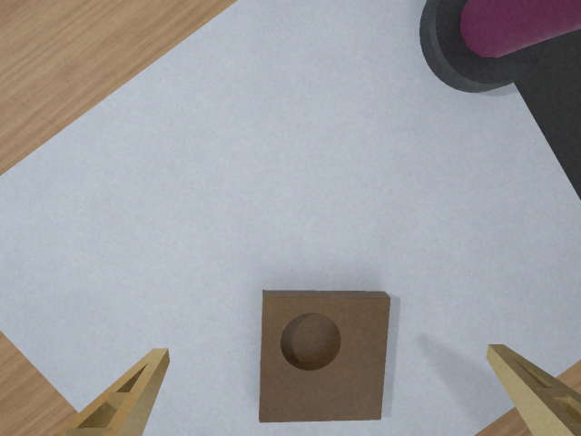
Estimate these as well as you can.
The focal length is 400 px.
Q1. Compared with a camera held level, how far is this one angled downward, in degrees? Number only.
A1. 80

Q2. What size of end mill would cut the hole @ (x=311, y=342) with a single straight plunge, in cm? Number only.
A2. 5

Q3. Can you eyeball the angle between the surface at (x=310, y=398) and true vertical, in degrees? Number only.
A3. 90

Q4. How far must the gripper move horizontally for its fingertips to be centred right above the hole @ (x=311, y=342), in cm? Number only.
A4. 8

